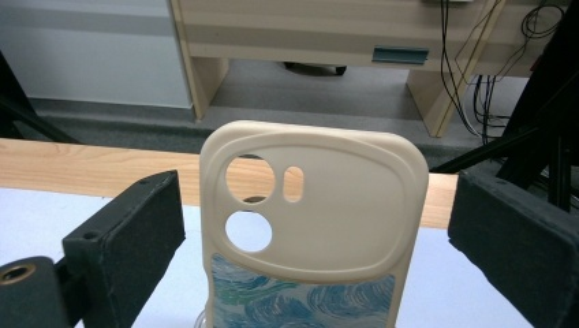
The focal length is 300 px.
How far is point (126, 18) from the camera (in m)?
1.178
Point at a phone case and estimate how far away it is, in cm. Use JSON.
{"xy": [310, 219], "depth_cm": 10.9}
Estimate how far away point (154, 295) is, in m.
0.217
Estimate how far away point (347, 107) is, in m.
1.632
